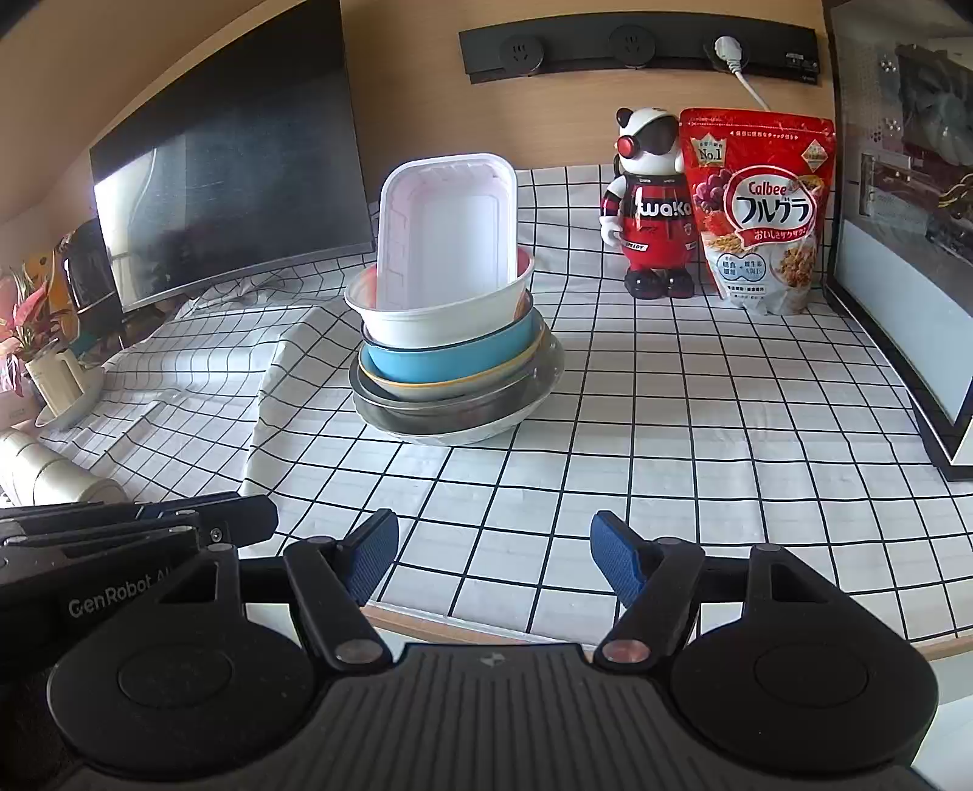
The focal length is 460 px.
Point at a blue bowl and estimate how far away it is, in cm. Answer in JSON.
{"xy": [444, 364], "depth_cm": 30.3}
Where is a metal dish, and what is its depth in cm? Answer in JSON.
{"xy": [464, 426], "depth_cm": 29.9}
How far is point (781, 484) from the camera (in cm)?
23.9
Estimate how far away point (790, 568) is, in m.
0.07
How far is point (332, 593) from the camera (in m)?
0.07
